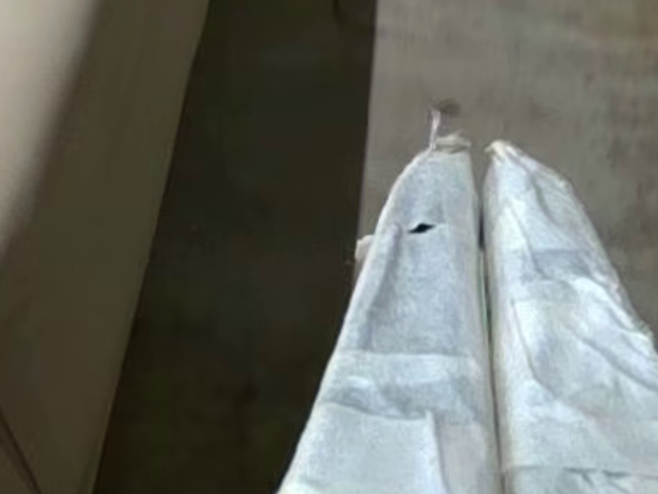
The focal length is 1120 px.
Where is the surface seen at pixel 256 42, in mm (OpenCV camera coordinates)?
(-67, -188, 1024)

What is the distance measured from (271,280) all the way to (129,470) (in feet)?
0.608

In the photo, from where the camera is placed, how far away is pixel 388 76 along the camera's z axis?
100.4 cm

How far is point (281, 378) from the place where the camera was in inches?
32.45

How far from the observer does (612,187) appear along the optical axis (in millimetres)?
931

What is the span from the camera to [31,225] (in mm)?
413

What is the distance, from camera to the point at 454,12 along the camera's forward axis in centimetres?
105.4

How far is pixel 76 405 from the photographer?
1.789 ft

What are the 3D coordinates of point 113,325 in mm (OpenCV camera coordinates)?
(-113, 41, 592)

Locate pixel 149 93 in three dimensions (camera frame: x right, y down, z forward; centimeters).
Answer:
(-9.8, -8.4, 61.2)

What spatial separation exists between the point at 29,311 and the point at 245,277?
0.440 m

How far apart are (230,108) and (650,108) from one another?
0.373 meters

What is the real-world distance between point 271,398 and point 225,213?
172 mm

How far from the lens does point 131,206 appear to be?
592mm

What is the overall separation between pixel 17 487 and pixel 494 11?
72.1 cm

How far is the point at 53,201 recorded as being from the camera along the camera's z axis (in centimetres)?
43.6

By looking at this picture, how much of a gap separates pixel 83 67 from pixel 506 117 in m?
0.576

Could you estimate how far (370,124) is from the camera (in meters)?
0.971
